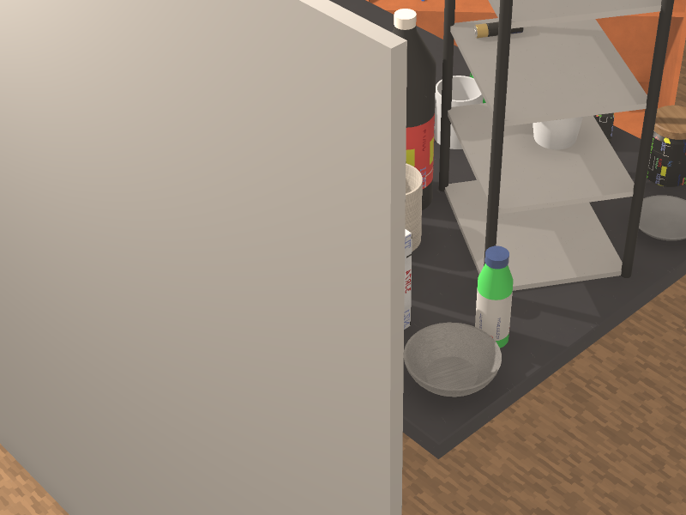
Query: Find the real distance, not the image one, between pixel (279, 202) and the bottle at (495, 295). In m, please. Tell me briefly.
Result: 0.36 metres or so.
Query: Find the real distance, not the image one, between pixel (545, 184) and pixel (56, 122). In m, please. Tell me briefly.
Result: 0.67 metres or so.
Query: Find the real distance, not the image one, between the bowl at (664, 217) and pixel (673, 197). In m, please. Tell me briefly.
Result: 0.04 metres or so.
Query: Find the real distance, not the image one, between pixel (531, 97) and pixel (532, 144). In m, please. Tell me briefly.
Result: 0.17 metres or so.
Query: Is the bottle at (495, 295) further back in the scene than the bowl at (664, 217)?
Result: nope
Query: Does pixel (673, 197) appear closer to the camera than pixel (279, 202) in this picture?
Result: nope
